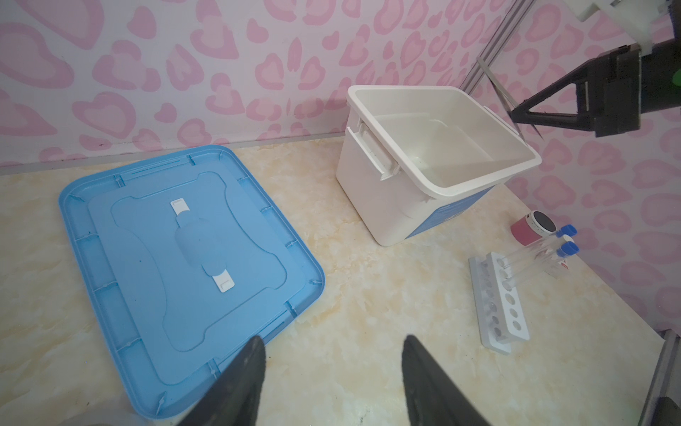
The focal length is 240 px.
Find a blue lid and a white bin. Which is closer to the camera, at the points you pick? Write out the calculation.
Blue lid: at (202, 271), depth ≈ 32.6 cm
White bin: at (429, 148), depth ≈ 61.4 cm
Compare the depths: 32.6 < 61.4
Closer: blue lid
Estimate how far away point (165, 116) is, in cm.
41.7
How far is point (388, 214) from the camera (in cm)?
38.5
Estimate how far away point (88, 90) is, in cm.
34.3
